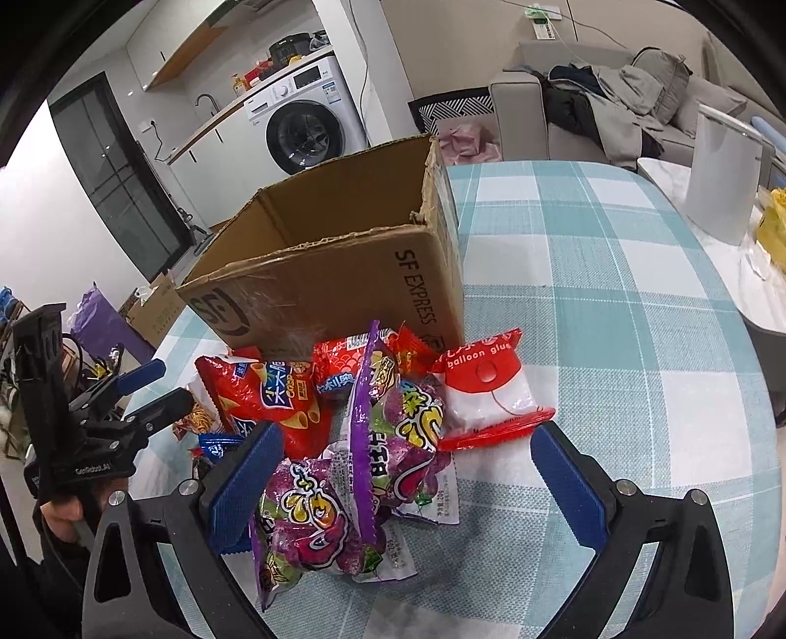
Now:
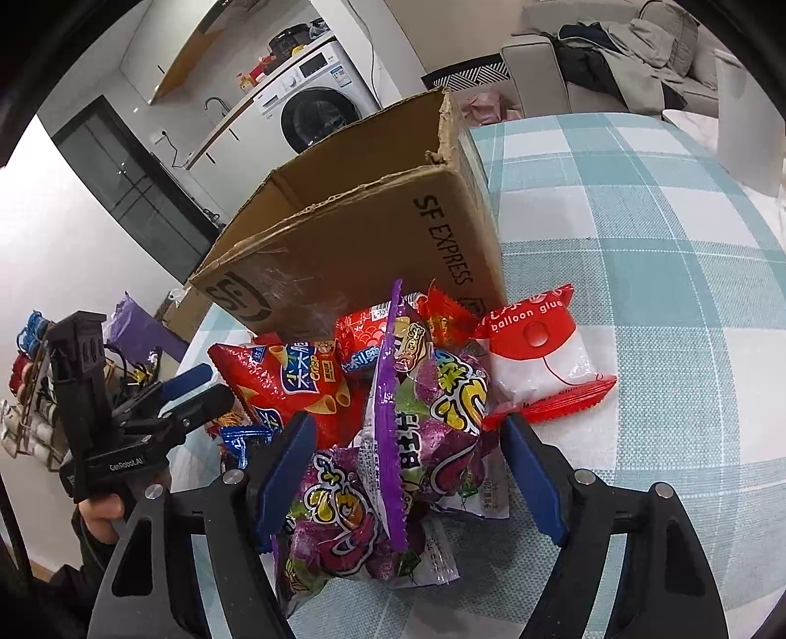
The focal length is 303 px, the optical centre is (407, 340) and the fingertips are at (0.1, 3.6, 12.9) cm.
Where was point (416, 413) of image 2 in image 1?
[383, 432]
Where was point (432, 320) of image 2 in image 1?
[400, 355]
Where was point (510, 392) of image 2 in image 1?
[461, 419]
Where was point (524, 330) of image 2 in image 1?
[476, 367]
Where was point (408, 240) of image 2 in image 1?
[385, 284]
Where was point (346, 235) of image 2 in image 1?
[334, 274]
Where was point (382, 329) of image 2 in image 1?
[356, 358]
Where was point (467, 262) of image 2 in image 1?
[433, 306]
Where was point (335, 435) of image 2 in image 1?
[305, 448]
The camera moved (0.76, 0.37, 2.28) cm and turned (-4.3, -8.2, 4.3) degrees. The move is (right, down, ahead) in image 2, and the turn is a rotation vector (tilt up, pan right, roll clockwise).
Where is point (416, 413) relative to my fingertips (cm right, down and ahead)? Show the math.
In image 1: (383, 432)
Lens distortion: small
Without the rotation = (383, 432) rotated by (4.3, 8.2, -4.3) degrees = (432, 408)
Shift in x = 432 - 416 = 16 px
Pixels from centre = 432 - 407 = 25 px
Depth = (focal length * move right - pixels from centre * move ahead) / shift = (303 * 0.76 - 25 * 2.28) / 16 = (230.28 - 57) / 16 = 173.28 / 16 = 10.8 cm
Right of the camera = (x - centre x) * depth / focal length = (416 - 407) * 10.8 / 303 = 0.3 cm
Down from the camera = (y - centre y) * depth / focal length = (413 - 340) * 10.8 / 303 = 2.6 cm
Offset = (right, down, depth) - fingertips = (0.3, 2.6, 10.8) - (0.1, 3.6, 12.9) = (0.2, -1.0, -2.1) cm
Is that point where the fingertips would close? maybe
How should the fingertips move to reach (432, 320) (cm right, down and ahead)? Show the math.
In image 1: (400, 355)
Lens distortion: small
Without the rotation = (400, 355) rotated by (4.3, 8.2, -4.3) degrees = (444, 331)
Shift in x = 444 - 432 = 12 px
Pixels from centre = 444 - 407 = 37 px
Depth = (focal length * move right - pixels from centre * move ahead) / shift = (303 * 0.76 - 37 * 2.28) / 12 = (230.28 - 84.36) / 12 = 145.92 / 12 = 12.2 cm
Right of the camera = (x - centre x) * depth / focal length = (432 - 407) * 12.2 / 303 = 1.0 cm
Down from the camera = (y - centre y) * depth / focal length = (320 - 340) * 12.2 / 303 = -0.8 cm
Offset = (right, down, depth) - fingertips = (1.0, -0.8, 12.2) - (0.1, 3.6, 12.9) = (0.9, -4.4, -0.7) cm
Is that point where the fingertips would close? no
